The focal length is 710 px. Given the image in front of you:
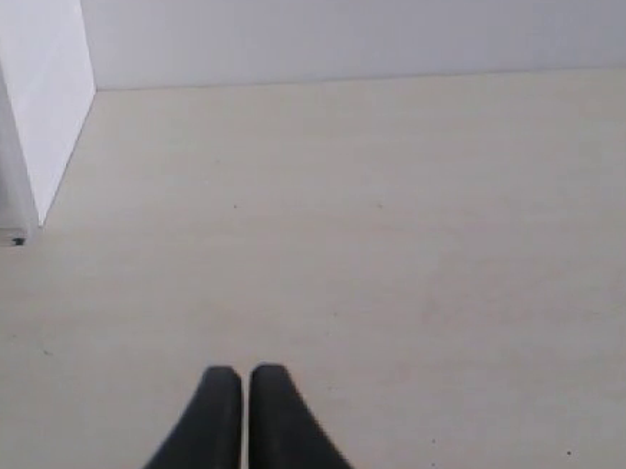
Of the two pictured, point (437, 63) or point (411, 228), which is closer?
point (411, 228)

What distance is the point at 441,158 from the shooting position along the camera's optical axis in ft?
1.789

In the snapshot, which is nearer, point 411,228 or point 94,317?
point 94,317

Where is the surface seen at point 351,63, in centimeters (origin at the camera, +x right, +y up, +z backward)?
(3.5, 15.8, -65.9)

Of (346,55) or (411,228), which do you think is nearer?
(411,228)

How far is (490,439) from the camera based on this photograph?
1.083ft

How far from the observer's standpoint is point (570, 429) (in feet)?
1.103

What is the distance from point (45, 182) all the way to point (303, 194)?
0.180 metres

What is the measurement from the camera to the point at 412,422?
0.337 metres

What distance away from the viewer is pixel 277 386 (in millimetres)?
107

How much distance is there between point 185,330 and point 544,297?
202 mm

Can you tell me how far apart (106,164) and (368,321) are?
26.1cm

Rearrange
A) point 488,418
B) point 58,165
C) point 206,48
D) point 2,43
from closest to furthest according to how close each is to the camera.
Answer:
point 488,418 < point 2,43 < point 58,165 < point 206,48

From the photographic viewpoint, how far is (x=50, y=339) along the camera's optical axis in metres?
0.380

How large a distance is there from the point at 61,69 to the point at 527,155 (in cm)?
36.1

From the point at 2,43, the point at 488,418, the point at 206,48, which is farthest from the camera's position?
the point at 206,48

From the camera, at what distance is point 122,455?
12.58 inches

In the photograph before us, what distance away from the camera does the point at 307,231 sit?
1.526 ft

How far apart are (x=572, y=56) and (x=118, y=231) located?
453 mm

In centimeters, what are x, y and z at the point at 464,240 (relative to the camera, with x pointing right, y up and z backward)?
(9.5, -0.4, -45.8)

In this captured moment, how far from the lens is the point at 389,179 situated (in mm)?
520

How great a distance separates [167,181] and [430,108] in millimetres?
242

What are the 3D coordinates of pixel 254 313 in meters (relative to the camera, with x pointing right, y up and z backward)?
(-0.033, -0.045, -0.399)
